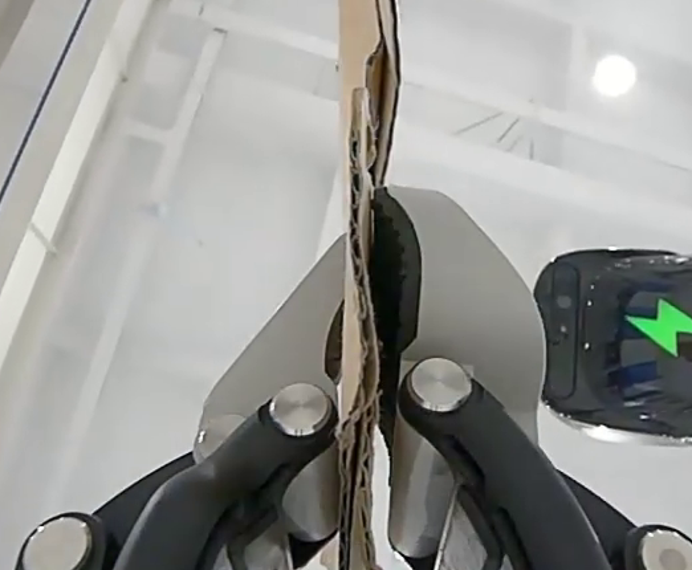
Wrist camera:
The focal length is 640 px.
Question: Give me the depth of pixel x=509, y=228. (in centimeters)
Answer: 333.1 centimeters

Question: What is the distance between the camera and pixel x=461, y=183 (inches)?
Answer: 131.6 inches

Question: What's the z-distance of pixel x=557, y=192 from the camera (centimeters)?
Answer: 338.7 centimeters

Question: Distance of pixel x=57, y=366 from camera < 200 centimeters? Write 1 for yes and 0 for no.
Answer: 0

